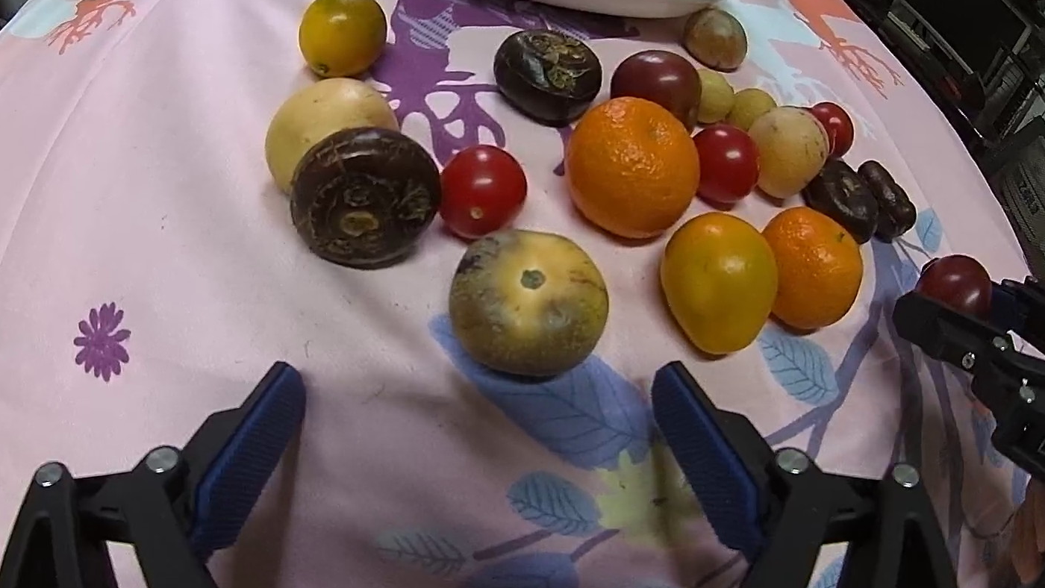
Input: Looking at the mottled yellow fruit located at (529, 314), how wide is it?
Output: Roughly 4.0cm
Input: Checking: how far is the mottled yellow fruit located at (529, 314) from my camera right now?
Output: Roughly 10.6cm
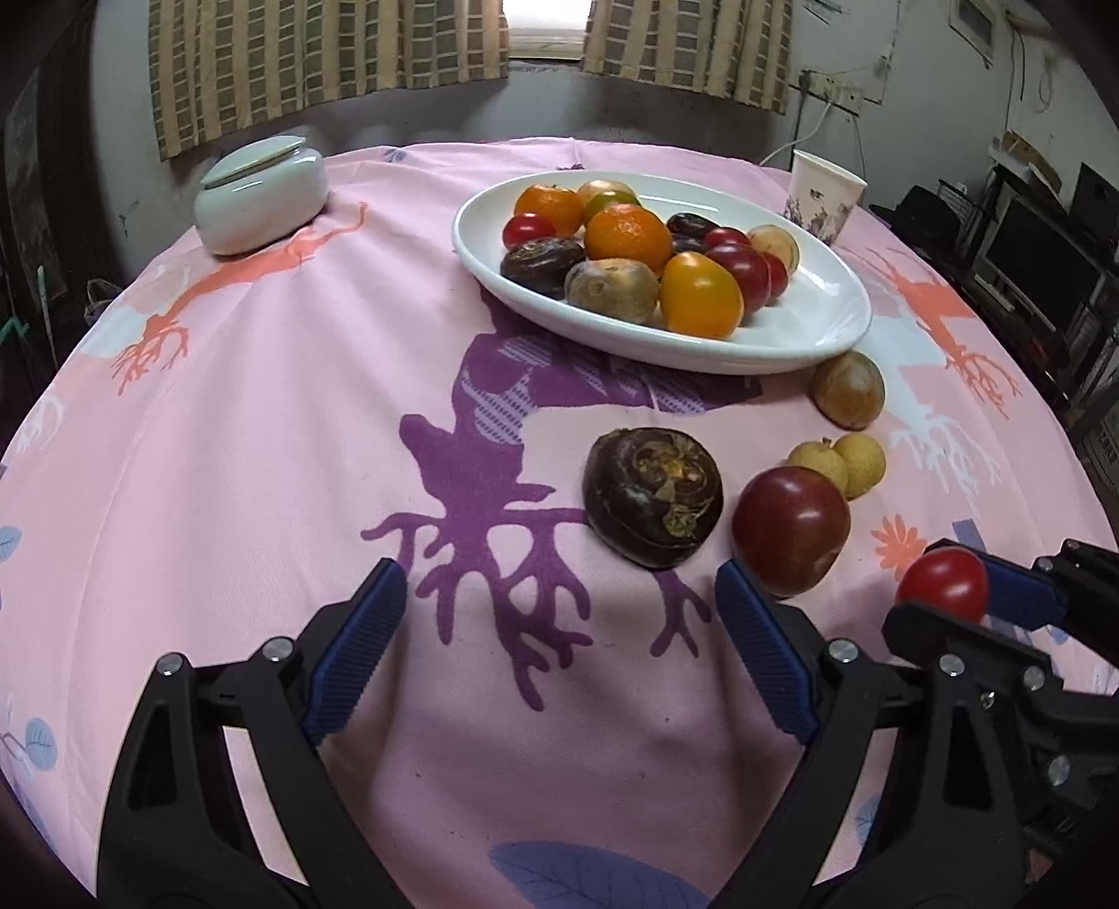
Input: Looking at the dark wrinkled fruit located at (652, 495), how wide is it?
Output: Roughly 4.2cm
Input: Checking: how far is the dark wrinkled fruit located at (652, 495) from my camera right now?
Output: Roughly 11.6cm
